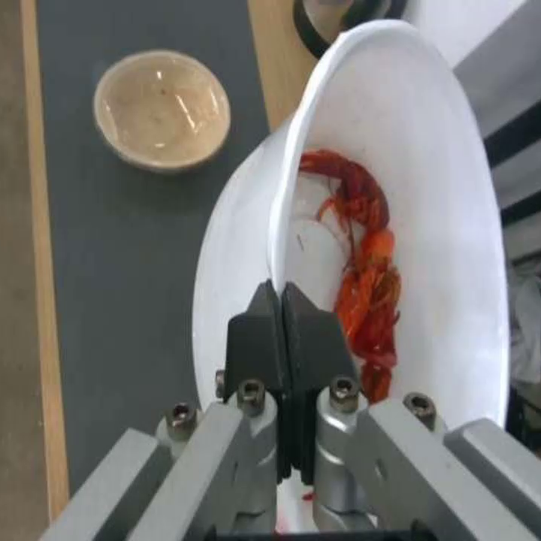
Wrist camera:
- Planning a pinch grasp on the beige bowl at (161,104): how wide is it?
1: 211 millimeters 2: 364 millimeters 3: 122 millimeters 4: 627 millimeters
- 1
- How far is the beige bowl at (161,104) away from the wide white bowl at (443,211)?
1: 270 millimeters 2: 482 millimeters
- 2
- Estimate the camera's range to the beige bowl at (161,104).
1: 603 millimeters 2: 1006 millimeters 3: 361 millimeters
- 1
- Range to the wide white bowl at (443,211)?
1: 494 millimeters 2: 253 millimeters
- 2
